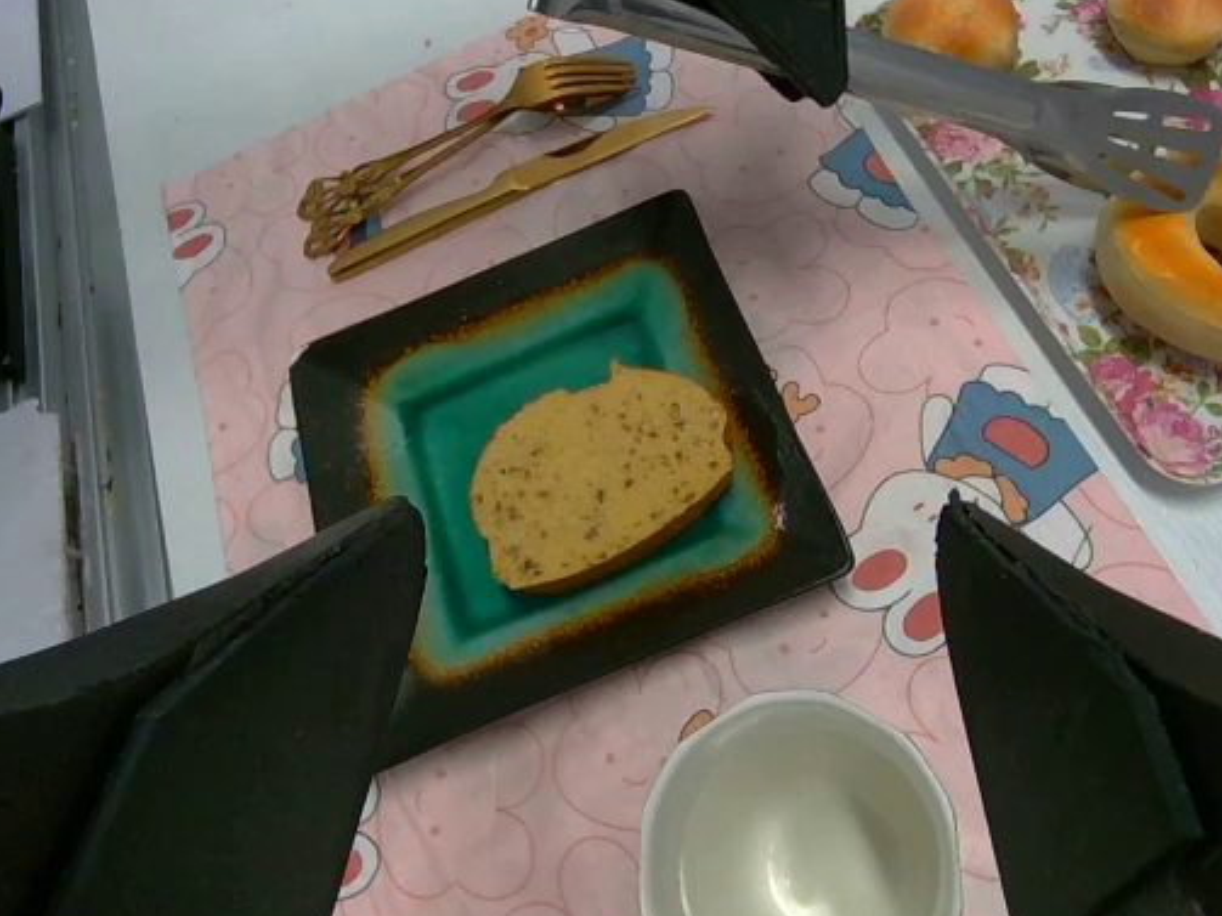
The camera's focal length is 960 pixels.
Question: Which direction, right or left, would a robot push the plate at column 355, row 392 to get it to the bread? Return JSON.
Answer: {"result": "right"}

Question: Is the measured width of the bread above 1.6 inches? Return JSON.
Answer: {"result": true}

